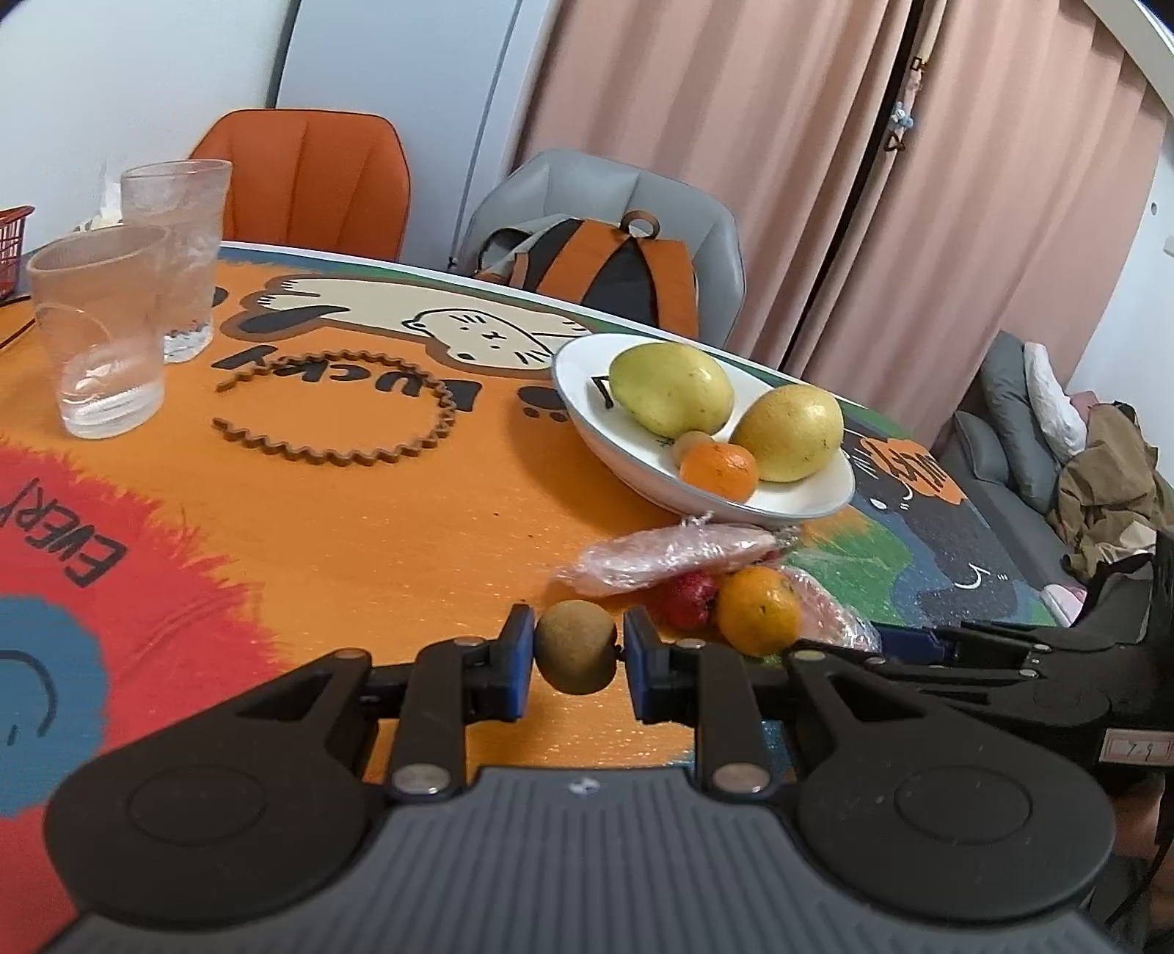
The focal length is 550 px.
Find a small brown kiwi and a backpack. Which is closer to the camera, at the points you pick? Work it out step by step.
Small brown kiwi: pixel (574, 646), depth ≈ 13.4 cm
Backpack: pixel (602, 271), depth ≈ 77.8 cm
Depths: 13.4 < 77.8
Answer: small brown kiwi
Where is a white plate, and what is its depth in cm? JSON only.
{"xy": [630, 461], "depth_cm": 26.2}
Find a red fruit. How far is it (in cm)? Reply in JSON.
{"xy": [686, 599], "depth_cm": 22.3}
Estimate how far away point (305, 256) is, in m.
0.49
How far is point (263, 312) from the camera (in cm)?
36.2
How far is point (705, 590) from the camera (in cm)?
22.4
